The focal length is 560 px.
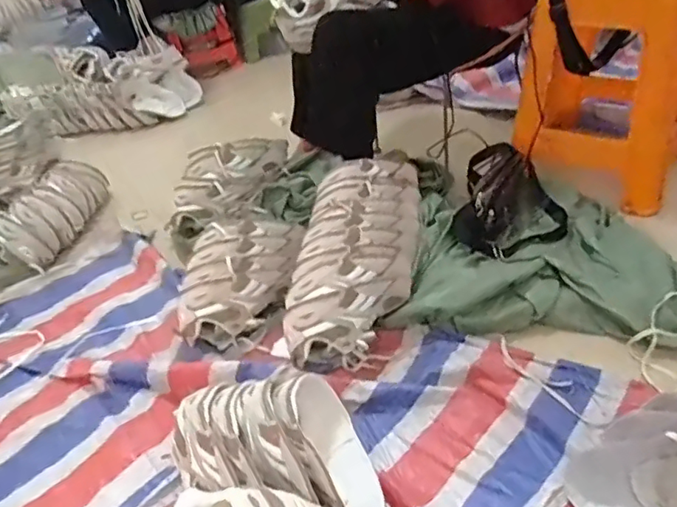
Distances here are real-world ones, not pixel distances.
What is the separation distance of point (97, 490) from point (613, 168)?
1.18 metres

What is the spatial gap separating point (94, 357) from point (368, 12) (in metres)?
0.95

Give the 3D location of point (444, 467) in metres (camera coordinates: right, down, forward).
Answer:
(0.163, 0.329, 0.850)

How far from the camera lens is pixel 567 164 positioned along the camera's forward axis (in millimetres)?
1242

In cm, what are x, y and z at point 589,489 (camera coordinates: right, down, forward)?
(34.6, 32.5, 75.5)

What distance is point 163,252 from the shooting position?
1.36 metres

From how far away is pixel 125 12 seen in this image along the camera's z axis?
2085 millimetres

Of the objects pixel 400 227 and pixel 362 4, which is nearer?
pixel 400 227

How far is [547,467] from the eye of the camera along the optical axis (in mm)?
815

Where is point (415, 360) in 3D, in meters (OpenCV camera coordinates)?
(0.141, 0.197, 1.023)

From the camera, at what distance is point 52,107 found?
1.91m

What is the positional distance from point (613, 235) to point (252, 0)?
1733 mm

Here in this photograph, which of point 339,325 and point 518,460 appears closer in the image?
point 518,460

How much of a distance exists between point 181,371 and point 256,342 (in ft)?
0.49

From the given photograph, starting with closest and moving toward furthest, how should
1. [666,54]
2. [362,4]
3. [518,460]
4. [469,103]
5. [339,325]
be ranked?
[518,460], [339,325], [666,54], [362,4], [469,103]

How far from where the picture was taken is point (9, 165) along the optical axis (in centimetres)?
144.5

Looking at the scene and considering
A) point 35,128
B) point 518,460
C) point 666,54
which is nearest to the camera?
point 518,460

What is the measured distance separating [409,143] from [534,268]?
944 mm

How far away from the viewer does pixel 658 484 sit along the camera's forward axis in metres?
0.72

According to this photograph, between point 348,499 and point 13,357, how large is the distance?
77.1cm

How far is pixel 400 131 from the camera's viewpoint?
1.89m

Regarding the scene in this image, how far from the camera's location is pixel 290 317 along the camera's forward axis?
0.97m
